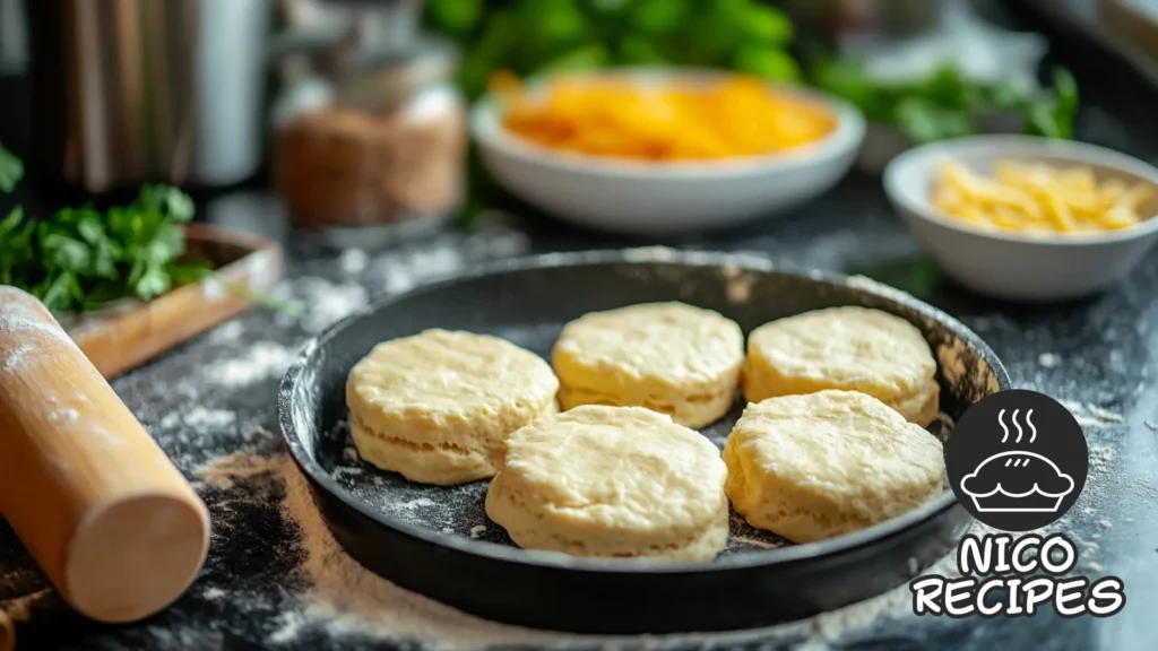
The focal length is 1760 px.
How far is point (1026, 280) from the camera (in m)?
0.80
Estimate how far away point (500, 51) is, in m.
1.02
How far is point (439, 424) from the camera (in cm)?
67.4
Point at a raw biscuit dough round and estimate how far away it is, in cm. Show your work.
Location: (612, 486)
Edges: (495, 477), (725, 496)
Apparent size = √((725 - 495)² + (496 - 477)²) = 231 px
True size ≈ 8.3 cm
Depth = focal length · true size / apparent size = 1760 · 8.3 / 231 = 63.2 cm
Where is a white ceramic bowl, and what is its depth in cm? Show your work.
Location: (659, 180)
Edges: (492, 173), (850, 166)
Apparent size = √((850 - 492)² + (173 - 166)²) = 358 px
True size ≈ 17.8 cm
Depth = focal length · true size / apparent size = 1760 · 17.8 / 358 = 87.5 cm
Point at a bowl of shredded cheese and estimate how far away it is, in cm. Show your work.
Location: (663, 148)
Edges: (475, 138), (857, 148)
Apparent size = √((857 - 475)² + (148 - 138)²) = 382 px
True size ≈ 19.4 cm
Depth = focal length · true size / apparent size = 1760 · 19.4 / 382 = 89.4 cm
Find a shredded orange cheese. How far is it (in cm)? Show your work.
Location: (660, 118)
Edges: (502, 112), (834, 124)
Apparent size = √((834 - 502)² + (124 - 112)²) = 332 px
True size ≈ 17.1 cm
Depth = focal length · true size / apparent size = 1760 · 17.1 / 332 = 90.7 cm
